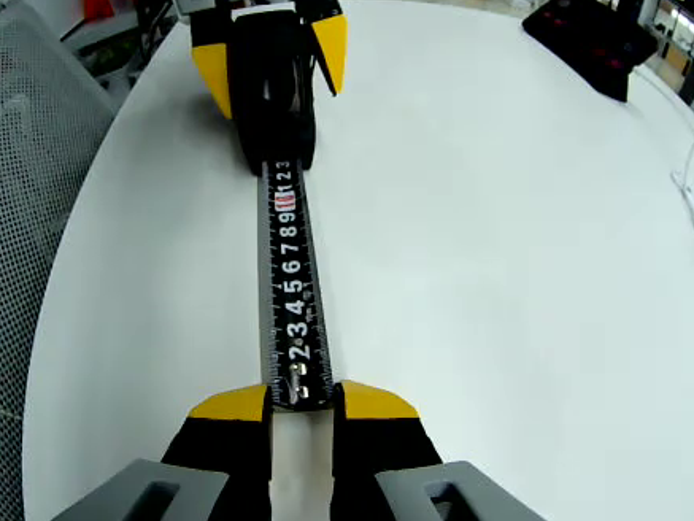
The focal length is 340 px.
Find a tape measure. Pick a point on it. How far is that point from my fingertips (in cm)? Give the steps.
Where the fingertips would meet: at (312, 371), depth ≈ 12.5 cm
Tape measure: at (297, 369), depth ≈ 12.0 cm
Ahead = object depth - fingertip depth = 12.0 - 12.5 = -0.5 cm
Right of the fingertips ≈ -0.6 cm
Down from the fingertips ≈ -0.4 cm
Total distance = √(ahead² + right² + down²) = √((-0.5)² + (-0.6)² + (-0.4)²) = 0.9 cm
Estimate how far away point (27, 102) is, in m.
0.198
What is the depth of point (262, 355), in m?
0.136
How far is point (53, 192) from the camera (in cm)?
21.2
